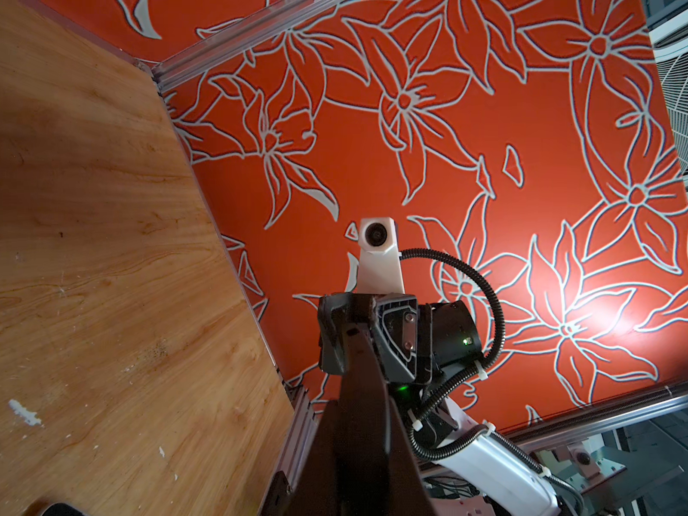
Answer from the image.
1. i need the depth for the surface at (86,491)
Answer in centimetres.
26.6cm
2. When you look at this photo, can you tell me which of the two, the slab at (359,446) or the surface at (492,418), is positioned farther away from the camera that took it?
the surface at (492,418)
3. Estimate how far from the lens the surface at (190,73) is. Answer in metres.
0.620m
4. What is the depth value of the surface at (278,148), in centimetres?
63.9cm
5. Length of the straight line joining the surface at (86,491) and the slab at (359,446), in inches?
13.1in
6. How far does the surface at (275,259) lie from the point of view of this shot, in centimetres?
68.7cm
